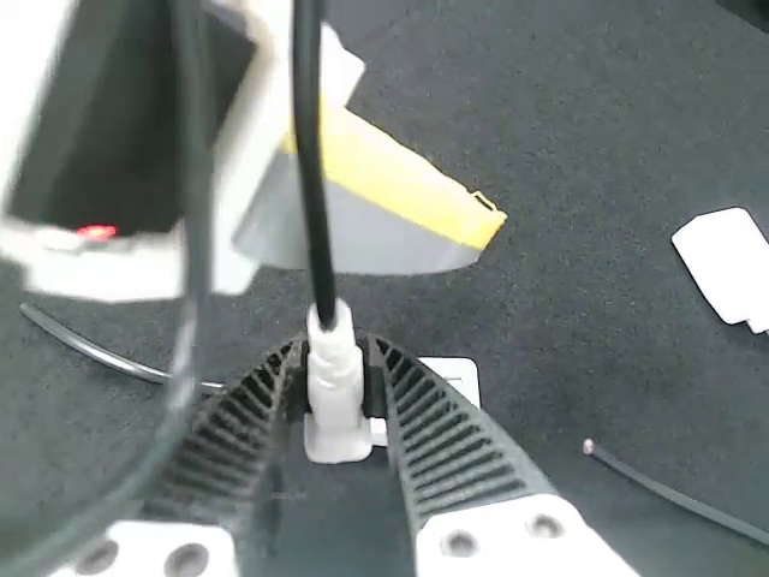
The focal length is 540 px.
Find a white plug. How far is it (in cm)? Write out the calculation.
Location: (338, 432)
Edges: (308, 381), (362, 381)
Span in the image = 362 - 308 = 54 px
Physical span: about 1.2 cm
Depth = focal length * physical span / span in the image = 540 * 1.2 / 54 = 12.0 cm
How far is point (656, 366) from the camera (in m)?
0.219
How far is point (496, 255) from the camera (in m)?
0.231
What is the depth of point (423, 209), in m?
0.104
